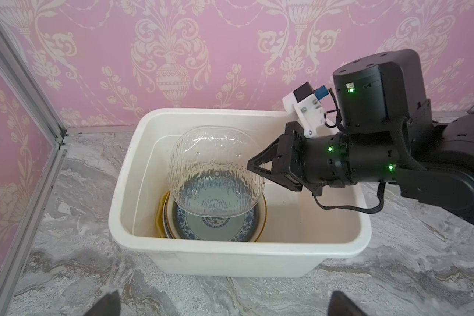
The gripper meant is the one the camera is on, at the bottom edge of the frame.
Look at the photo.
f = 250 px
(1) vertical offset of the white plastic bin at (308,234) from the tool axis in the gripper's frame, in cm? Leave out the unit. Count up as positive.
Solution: -23.4
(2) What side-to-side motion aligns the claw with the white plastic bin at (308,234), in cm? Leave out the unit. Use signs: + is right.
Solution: 16.5
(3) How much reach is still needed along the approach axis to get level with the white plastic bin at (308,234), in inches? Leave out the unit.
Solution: 11.8
